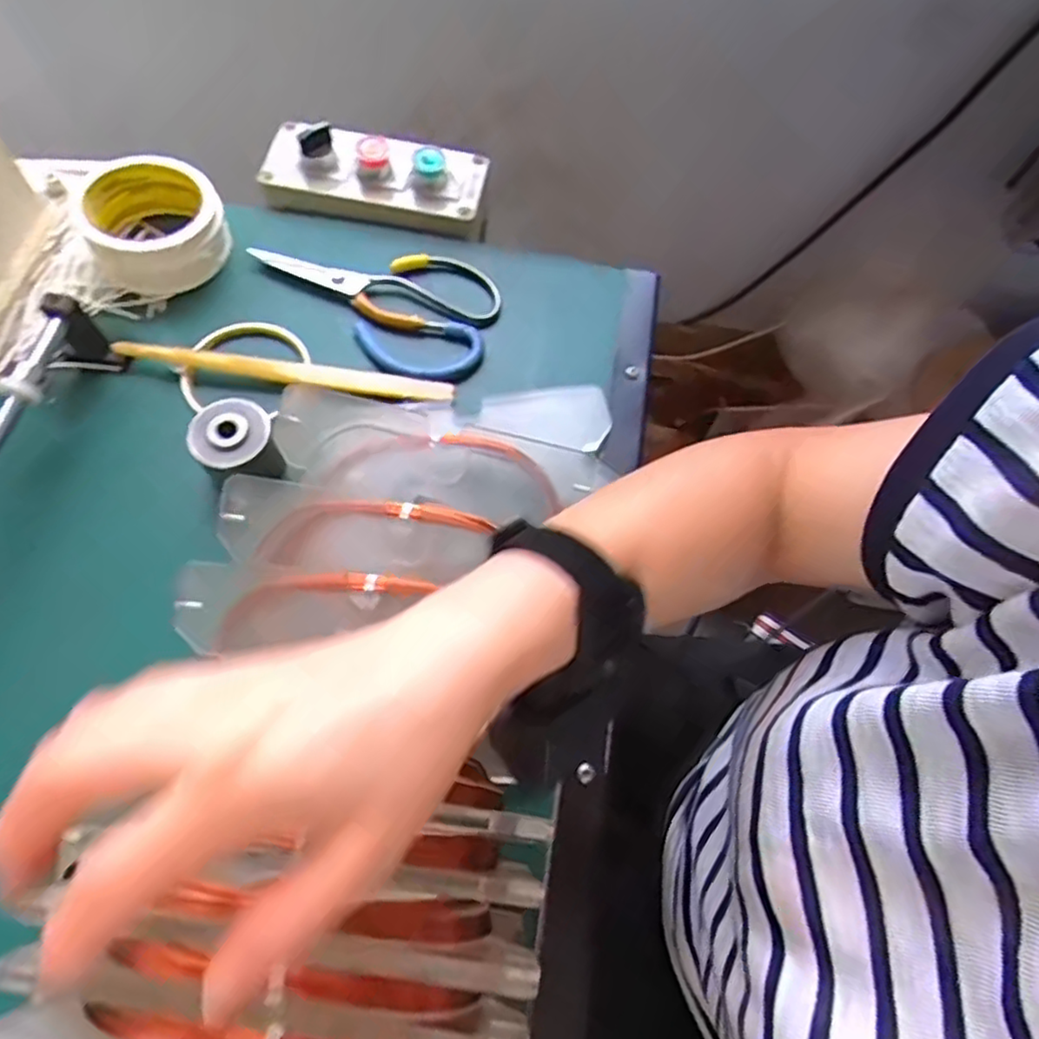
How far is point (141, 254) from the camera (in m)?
0.464
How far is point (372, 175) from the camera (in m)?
0.509
